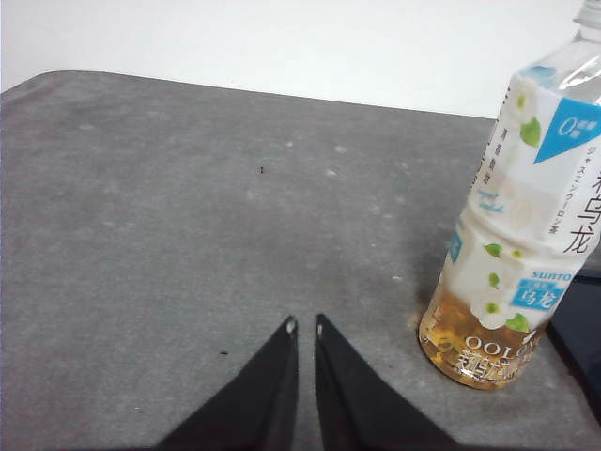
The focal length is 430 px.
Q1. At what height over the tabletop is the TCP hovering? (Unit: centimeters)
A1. approximately 11.9cm

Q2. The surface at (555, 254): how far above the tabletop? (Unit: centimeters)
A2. approximately 10.3cm

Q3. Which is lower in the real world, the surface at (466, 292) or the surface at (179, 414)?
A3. the surface at (179, 414)

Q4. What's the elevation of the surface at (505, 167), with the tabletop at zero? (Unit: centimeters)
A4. approximately 13.4cm

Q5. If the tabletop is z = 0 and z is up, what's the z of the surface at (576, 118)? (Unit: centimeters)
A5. approximately 16.4cm

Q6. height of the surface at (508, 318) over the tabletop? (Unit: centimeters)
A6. approximately 6.0cm

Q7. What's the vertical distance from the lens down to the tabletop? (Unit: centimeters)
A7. approximately 21.1cm

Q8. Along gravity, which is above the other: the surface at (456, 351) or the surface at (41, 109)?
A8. the surface at (456, 351)

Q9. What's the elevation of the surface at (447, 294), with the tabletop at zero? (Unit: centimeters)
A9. approximately 5.0cm

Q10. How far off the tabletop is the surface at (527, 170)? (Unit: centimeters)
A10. approximately 13.7cm

